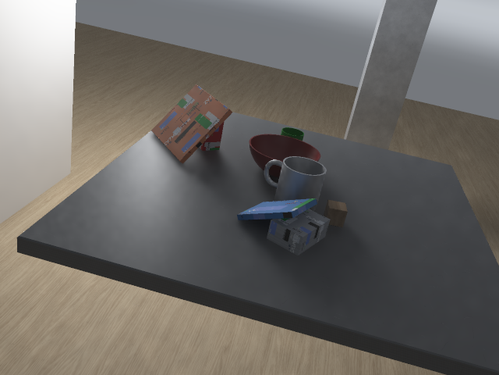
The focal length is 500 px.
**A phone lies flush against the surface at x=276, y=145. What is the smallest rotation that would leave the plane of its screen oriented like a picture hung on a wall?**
29 degrees

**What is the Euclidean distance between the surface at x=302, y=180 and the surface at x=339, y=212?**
9 centimeters

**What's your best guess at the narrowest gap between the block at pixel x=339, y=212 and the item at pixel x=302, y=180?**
2 centimeters

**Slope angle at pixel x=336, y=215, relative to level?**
90 degrees

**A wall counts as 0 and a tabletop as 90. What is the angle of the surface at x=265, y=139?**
19 degrees

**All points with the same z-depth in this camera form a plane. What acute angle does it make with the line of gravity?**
26 degrees

